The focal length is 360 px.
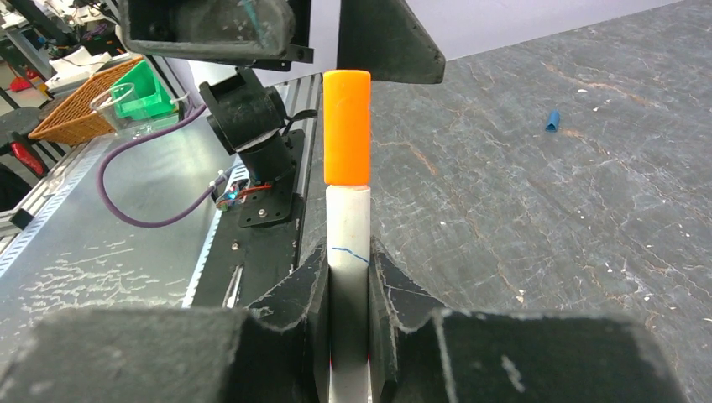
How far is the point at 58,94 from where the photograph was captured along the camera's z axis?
3.704 ft

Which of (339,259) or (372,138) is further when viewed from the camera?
(372,138)

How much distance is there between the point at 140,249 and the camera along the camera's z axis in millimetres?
486

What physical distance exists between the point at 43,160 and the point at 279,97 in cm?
62.3

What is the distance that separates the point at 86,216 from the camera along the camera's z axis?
1.913 feet

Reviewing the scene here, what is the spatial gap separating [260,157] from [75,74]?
1.019 meters

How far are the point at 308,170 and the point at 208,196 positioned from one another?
0.154m

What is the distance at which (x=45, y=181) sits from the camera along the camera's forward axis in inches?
28.25

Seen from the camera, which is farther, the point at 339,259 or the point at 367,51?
the point at 367,51

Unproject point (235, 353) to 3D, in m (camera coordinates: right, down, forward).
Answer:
(-0.011, 0.014, 0.034)

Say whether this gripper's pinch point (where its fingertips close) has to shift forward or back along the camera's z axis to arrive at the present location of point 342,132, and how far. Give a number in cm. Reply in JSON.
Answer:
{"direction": "back", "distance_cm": 5.3}

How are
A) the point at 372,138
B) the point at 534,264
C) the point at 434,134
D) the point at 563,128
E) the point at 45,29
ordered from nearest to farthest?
1. the point at 534,264
2. the point at 563,128
3. the point at 434,134
4. the point at 372,138
5. the point at 45,29

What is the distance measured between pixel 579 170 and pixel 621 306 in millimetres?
161

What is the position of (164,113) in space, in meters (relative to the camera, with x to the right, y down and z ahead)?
(-0.404, -0.189, 0.768)

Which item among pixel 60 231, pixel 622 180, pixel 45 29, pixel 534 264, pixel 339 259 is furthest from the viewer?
pixel 45 29

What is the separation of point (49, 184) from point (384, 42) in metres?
0.801

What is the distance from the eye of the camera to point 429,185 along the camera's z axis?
431mm

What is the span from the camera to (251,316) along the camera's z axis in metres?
0.039

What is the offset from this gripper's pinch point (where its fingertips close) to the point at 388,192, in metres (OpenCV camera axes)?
(0.043, -0.029, 0.291)

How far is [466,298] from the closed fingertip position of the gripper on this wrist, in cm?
21.0

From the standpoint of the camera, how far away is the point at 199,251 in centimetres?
45.1

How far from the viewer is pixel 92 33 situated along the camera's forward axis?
110.4 centimetres

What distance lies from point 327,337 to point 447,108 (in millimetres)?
489

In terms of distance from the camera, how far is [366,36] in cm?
20.1

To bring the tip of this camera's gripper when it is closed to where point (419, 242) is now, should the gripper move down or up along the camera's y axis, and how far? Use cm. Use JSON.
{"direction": "down", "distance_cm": 2.4}

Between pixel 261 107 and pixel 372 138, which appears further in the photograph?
pixel 372 138

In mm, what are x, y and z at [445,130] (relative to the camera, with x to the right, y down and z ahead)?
(125, -99, 498)
